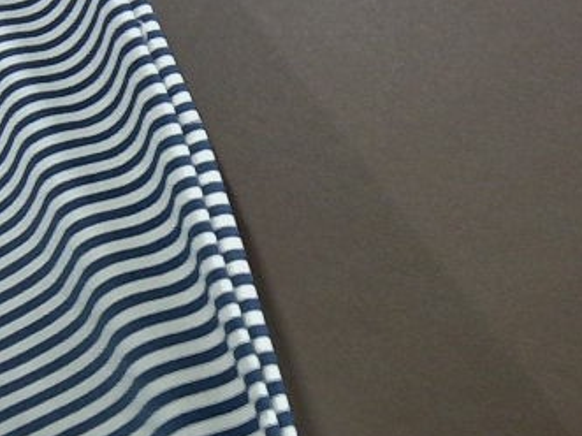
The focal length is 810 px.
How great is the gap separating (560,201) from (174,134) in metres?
0.099

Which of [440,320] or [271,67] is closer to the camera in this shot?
[440,320]

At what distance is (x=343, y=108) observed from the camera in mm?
220

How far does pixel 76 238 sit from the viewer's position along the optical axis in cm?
22.2

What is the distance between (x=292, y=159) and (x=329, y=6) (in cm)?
4.6

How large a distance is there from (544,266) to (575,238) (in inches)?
0.40

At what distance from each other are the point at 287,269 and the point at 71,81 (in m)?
0.088

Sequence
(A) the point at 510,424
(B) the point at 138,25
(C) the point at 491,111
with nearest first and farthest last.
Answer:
(A) the point at 510,424 < (C) the point at 491,111 < (B) the point at 138,25

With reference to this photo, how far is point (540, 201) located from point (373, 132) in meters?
0.046

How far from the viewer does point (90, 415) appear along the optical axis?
208 mm

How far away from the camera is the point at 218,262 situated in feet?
0.665

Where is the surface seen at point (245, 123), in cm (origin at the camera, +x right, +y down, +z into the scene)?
(-1.3, -2.6, 22.6)

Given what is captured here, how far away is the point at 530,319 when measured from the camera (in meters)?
0.193

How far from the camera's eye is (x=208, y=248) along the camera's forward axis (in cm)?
20.4

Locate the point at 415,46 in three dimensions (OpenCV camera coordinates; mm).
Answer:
(33, -46, 219)

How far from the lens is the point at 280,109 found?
0.737 ft

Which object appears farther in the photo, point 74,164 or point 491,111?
point 74,164

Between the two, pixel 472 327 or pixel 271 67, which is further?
pixel 271 67

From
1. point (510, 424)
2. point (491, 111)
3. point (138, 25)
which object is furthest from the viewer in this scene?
point (138, 25)

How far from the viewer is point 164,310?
206 millimetres

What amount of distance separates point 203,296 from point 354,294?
3.8cm

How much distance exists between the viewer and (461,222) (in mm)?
203

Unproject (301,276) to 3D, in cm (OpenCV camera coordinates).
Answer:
(0.3, 1.5, 21.0)
